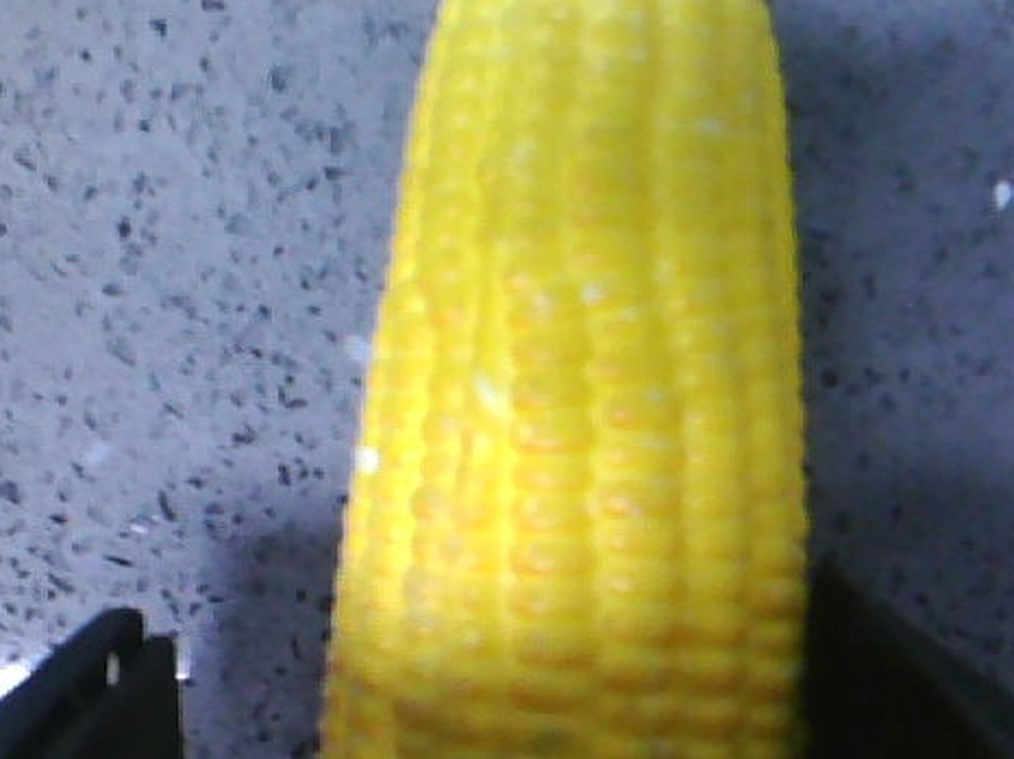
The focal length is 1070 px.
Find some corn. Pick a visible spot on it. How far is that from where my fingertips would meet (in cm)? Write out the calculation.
Where the fingertips would meet: pixel (488, 679), depth: about 11.7 cm
Corn: pixel (562, 736), depth: about 9.6 cm
Ahead = object depth - fingertip depth = 9.6 - 11.7 = -2.1 cm
Right of the fingertips: about 0.6 cm
Down from the fingertips: about -0.1 cm
Total distance = sqrt(ahead^2 + right^2 + down^2) = sqrt((-2.1)^2 + 0.6^2 + (-0.1)^2) = 2.2 cm
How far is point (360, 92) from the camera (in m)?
0.147
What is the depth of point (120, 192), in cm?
14.6
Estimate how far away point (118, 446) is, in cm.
14.4
